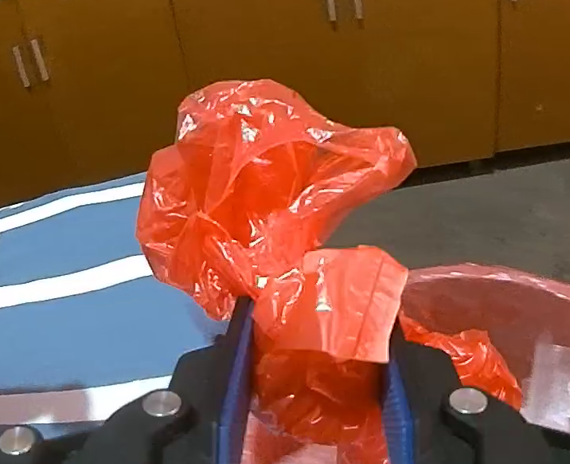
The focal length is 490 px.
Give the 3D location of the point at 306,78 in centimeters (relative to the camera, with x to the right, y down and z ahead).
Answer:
(4.9, -35.4, 109.2)

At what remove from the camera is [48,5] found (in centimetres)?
95.1

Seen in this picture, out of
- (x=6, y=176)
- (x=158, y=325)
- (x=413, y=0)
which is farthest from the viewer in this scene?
(x=6, y=176)

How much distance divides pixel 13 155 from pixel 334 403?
133.2 centimetres

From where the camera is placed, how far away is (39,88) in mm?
1072

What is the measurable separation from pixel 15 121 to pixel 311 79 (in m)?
0.777

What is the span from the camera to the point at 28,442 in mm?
67

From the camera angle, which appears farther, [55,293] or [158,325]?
[55,293]

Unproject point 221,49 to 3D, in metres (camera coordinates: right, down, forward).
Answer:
(-0.147, -0.409, 1.043)

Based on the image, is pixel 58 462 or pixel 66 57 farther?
pixel 66 57

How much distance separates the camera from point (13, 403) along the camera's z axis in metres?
0.305

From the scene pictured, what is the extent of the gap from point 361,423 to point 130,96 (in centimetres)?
112.6

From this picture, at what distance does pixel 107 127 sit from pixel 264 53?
0.435 meters

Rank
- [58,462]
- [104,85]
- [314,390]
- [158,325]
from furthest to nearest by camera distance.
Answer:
[104,85]
[158,325]
[314,390]
[58,462]

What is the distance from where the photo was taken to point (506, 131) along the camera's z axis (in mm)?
1188

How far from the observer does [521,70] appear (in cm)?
107.9

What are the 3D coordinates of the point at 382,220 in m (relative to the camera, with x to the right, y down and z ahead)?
(0.244, -0.028, 1.209)

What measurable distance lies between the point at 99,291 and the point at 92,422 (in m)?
0.132

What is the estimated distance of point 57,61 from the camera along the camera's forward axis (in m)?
1.036

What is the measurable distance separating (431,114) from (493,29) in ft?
0.867

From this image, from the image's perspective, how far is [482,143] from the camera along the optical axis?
1.208 m

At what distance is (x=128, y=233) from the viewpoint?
1.469 ft

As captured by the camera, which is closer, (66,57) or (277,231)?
(277,231)
